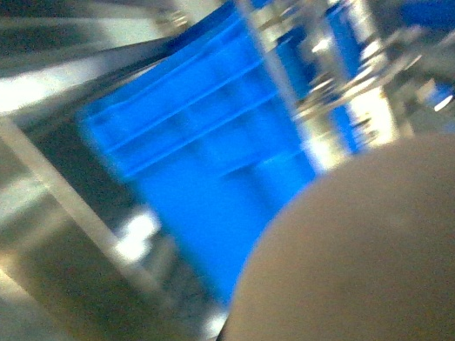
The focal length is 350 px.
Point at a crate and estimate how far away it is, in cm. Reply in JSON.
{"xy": [200, 132], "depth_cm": 29.2}
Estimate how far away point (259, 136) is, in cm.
31.9
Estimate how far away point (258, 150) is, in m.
0.315
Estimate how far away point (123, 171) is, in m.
0.309
